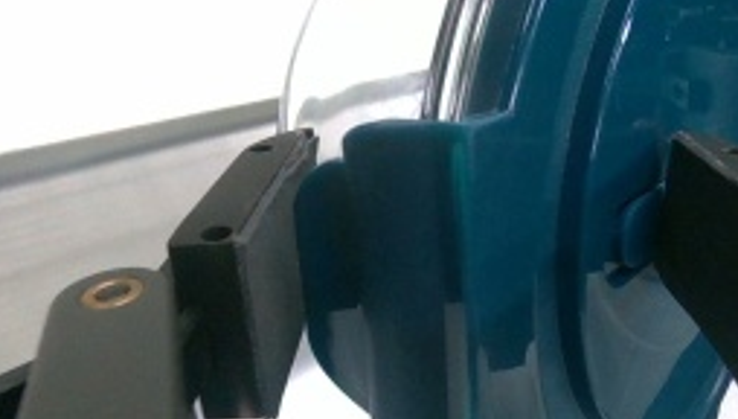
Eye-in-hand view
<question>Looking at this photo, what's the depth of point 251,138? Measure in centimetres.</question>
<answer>Estimated at 42.9 cm.</answer>
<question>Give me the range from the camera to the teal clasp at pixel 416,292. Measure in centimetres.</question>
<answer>It's about 8.0 cm away.</answer>
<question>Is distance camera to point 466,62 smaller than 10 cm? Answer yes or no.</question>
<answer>yes</answer>
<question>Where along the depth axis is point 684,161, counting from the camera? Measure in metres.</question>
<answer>I'd estimate 0.094 m.</answer>
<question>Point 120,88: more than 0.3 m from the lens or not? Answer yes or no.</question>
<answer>yes</answer>
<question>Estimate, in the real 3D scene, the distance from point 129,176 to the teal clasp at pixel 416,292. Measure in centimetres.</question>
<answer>About 33.0 cm apart.</answer>
